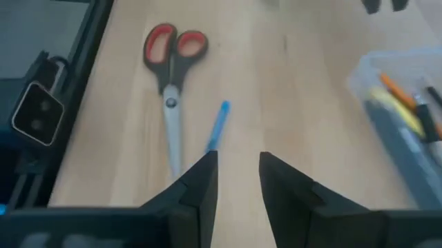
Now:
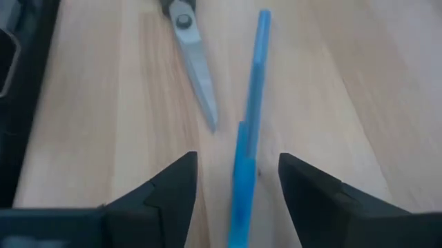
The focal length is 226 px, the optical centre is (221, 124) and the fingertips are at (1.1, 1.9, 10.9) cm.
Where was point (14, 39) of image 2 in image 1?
[62, 104]
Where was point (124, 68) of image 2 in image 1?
[127, 128]
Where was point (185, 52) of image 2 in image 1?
[167, 124]
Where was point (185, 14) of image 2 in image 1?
[172, 98]
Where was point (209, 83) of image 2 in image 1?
[177, 148]
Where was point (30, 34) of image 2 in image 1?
[70, 95]
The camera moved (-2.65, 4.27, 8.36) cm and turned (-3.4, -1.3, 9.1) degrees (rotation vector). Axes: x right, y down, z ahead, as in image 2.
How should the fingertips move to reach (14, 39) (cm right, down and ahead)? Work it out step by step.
In image 1: (62, 104)
Lens distortion: small
Without the rotation = (62, 104) rotated by (3.4, 1.3, -9.1) degrees = (67, 116)
Shift in y = 116 - 39 = 77 px
Pixels from centre = 116 - 124 = -8 px
Depth = (focal length * move down - pixels from centre * move ahead) / shift = (226 * 4.27 - (-8) * 8.36) / 77 = (965.02 - (-66.88)) / 77 = 1031.9 / 77 = 13.4 cm
Right of the camera ~ -12.5 cm
Down from the camera ~ -5.1 cm
Offset = (right, down, depth) - fingertips = (-12.5, -5.1, 13.4) - (1.1, 1.9, 10.9) = (-13.6, -7.0, 2.5) cm
Between the fingers? no
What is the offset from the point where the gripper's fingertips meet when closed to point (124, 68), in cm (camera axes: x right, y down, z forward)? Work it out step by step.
In image 1: (127, 128)
Lens distortion: small
Without the rotation = (127, 128) rotated by (3.4, 1.3, -9.1) degrees = (134, 129)
Shift in y = 129 - 68 = 61 px
Pixels from centre = 129 - 124 = 5 px
Depth = (focal length * move down - pixels from centre * move ahead) / shift = (226 * 4.27 - 5 * 8.36) / 61 = (965.02 - 41.8) / 61 = 923.22 / 61 = 15.1 cm
Right of the camera = (x - centre x) * depth / focal length = (124 - 221) * 15.1 / 226 = -6.5 cm
Down from the camera = (y - centre y) * depth / focal length = (68 - 124) * 15.1 / 226 = -3.7 cm
Offset = (right, down, depth) - fingertips = (-6.5, -3.7, 15.1) - (1.1, 1.9, 10.9) = (-7.6, -5.6, 4.2) cm
Between the fingers? no
